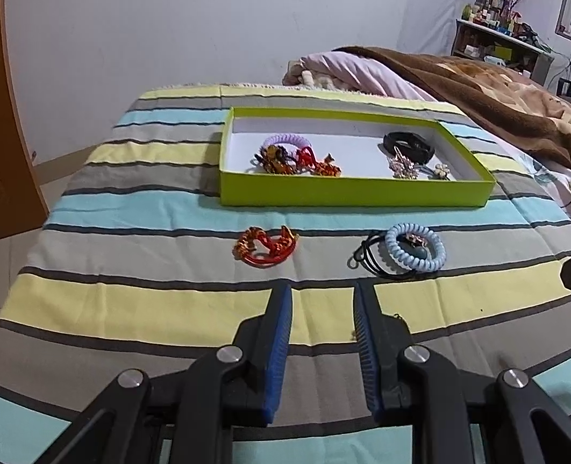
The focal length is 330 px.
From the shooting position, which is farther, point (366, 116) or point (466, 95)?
point (466, 95)

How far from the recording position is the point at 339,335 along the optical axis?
0.653ft

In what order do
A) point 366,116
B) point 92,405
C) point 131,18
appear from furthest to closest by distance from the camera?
point 131,18 → point 366,116 → point 92,405

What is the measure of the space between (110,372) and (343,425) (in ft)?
0.439

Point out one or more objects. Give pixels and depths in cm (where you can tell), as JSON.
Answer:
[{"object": "purple coil tie", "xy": [286, 141]}, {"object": "black band", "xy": [408, 143]}, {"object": "striped bedspread", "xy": [153, 302], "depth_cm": 20.4}]

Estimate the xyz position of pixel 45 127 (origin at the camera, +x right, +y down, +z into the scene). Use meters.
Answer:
(-0.965, -0.382, 1.009)

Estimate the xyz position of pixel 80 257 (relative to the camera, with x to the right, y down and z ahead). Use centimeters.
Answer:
(-16.0, 2.3, 22.2)

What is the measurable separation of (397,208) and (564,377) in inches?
8.44

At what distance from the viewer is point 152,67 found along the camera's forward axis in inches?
44.22

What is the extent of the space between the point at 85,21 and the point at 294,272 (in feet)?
4.049

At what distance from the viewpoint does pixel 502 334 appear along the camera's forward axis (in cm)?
19.5

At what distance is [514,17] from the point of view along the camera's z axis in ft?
5.593

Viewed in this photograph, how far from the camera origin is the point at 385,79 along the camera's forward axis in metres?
0.682

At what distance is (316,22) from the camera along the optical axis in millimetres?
1363

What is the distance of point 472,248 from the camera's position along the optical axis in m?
0.264

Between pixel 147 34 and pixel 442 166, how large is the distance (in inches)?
47.14

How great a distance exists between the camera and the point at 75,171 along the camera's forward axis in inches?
46.07

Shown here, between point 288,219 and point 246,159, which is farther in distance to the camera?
point 246,159
